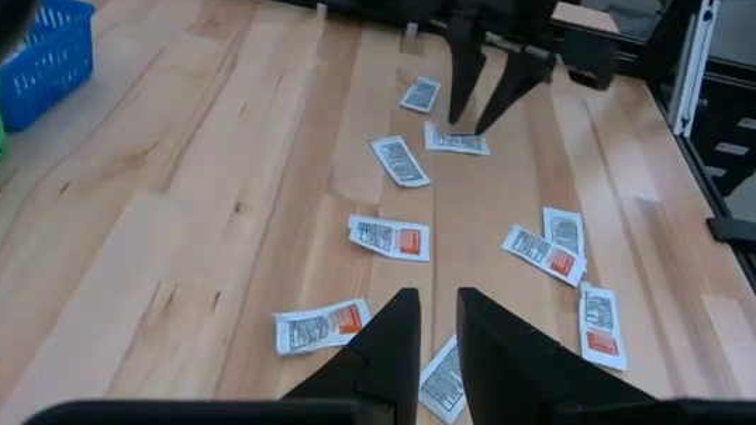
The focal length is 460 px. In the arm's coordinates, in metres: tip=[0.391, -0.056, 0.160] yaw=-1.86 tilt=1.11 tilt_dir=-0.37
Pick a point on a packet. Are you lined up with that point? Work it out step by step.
Packet: at (459, 142)
Spot straight below the gripper: below the image
Offset right in the image ≈ 0.069 m
Offset up in the image ≈ 0.291 m
Image right, in the arm's axes = (cos(yaw), sin(yaw)) = (cos(-1.86), sin(-1.86)) = (-0.285, -0.958)
Image up, in the arm's axes = (-sin(yaw), cos(yaw)) = (0.958, -0.285)
Move = offset right × image right + offset up × image up = 0.069 × (-0.285, -0.958) + 0.291 × (0.958, -0.285) = (0.259, -0.149) m
Target = tip + move = (0.391, -0.056) + (0.259, -0.149) = (0.650, -0.205) m
Distance to move = √(0.259² + (-0.149)²) = 0.299 m
Lined up (within 0.02 m)? 0.299 ≥ 0.02, so no
